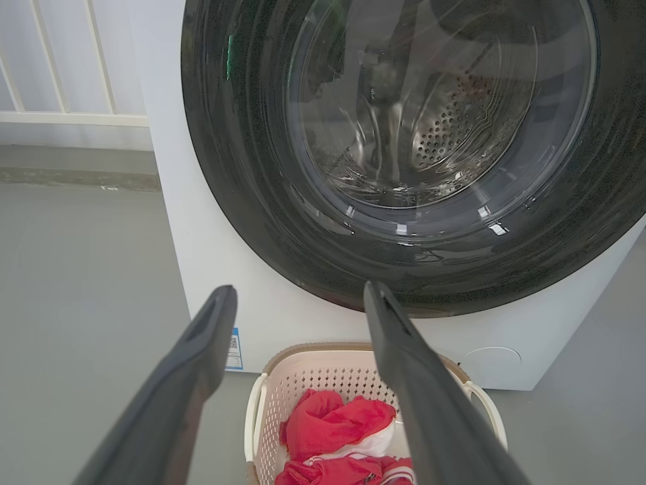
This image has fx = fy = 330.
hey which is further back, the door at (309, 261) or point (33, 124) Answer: point (33, 124)
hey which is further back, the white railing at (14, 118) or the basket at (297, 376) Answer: white railing
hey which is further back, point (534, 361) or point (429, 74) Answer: point (534, 361)
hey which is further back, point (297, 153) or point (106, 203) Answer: point (106, 203)
